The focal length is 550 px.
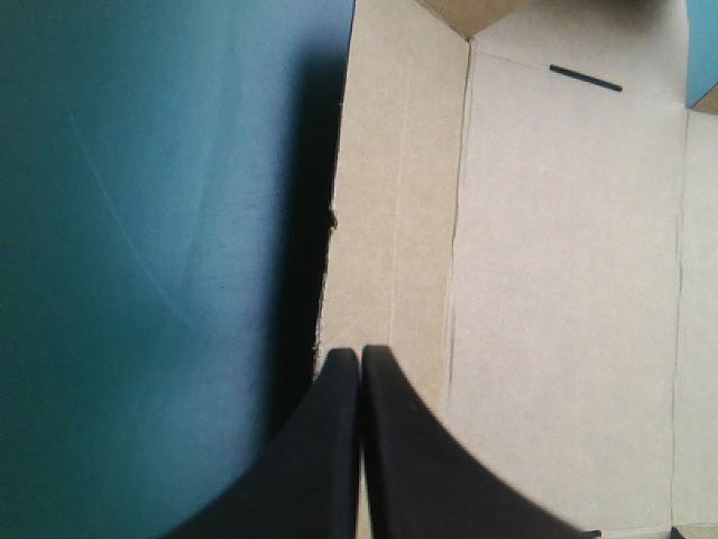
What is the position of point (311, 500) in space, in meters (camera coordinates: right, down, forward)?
(-0.005, 0.030, 0.066)

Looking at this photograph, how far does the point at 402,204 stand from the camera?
0.992ft

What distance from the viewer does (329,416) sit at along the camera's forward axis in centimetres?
8.8

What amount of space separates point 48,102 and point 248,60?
3.63 inches

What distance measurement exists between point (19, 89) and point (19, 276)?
80 mm

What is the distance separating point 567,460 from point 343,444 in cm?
30.3

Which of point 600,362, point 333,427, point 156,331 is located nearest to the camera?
point 333,427

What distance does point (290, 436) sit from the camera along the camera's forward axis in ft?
0.271

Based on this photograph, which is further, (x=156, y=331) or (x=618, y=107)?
(x=618, y=107)

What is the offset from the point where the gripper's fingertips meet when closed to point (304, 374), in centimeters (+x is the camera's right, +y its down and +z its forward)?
(-2.7, 3.5, 15.8)

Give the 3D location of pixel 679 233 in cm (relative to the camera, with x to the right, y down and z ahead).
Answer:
(22.0, -0.6, 38.1)

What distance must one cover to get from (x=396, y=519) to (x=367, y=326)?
0.747 ft

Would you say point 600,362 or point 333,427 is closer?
point 333,427

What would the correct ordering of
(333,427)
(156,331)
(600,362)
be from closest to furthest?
1. (333,427)
2. (156,331)
3. (600,362)

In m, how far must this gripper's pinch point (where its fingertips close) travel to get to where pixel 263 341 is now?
0.159

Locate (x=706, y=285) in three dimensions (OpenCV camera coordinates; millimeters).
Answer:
(242, 30, 387)

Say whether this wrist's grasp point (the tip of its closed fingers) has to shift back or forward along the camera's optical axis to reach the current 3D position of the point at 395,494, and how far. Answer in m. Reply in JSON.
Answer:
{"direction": "back", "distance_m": 0.053}

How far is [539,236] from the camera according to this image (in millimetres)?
338

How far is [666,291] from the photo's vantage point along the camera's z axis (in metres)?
0.373

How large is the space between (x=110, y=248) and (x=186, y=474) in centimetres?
10.8

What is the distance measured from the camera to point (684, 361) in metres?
0.376

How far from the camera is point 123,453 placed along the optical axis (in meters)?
0.246

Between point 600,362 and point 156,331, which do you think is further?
point 600,362

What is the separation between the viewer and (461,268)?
1.037ft

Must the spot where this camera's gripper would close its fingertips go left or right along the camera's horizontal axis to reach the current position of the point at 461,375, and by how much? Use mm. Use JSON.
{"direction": "right", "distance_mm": 58}

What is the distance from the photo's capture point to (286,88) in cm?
28.4

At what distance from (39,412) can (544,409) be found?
26.4 centimetres
